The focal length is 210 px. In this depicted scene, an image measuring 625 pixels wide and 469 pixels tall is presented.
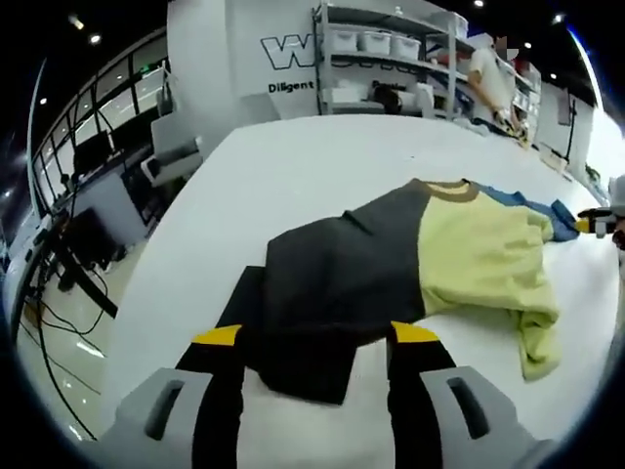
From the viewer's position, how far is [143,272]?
0.626ft

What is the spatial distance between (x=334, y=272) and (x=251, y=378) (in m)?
0.106

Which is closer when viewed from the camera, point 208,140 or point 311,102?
point 208,140

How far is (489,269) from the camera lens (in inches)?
5.43

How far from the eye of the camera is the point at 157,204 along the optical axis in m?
1.599

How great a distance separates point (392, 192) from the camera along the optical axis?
0.892 feet

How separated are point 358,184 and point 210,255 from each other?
0.227 metres

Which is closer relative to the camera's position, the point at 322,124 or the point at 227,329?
the point at 227,329

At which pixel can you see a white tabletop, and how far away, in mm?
(293,167), 365 mm

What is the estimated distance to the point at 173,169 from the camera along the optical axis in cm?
141.7

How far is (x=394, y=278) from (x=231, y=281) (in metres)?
0.144

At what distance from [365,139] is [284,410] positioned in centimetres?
55.9

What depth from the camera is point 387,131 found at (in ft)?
1.874

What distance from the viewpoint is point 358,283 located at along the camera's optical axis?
153 millimetres

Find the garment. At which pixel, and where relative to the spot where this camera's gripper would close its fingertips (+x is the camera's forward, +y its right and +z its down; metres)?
[439, 264], offset (0.035, 0.111, -0.024)

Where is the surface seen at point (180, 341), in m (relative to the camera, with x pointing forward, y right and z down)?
(0.131, -0.117, 0.091)

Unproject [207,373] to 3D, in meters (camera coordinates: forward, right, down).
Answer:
(0.059, -0.043, 0.054)

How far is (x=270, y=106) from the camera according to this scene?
1.674 meters

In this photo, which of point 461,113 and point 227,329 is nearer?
point 227,329
